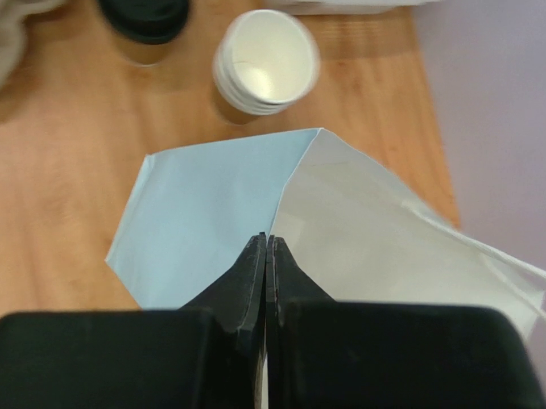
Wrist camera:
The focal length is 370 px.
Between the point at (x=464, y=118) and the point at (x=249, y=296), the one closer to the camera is the point at (x=249, y=296).
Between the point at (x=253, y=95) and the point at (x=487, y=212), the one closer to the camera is the point at (x=253, y=95).
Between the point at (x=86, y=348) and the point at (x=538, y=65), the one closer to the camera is the point at (x=86, y=348).
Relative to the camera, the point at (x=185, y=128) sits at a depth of 43.2 cm.
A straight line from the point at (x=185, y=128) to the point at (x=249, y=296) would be 37.7 cm long.
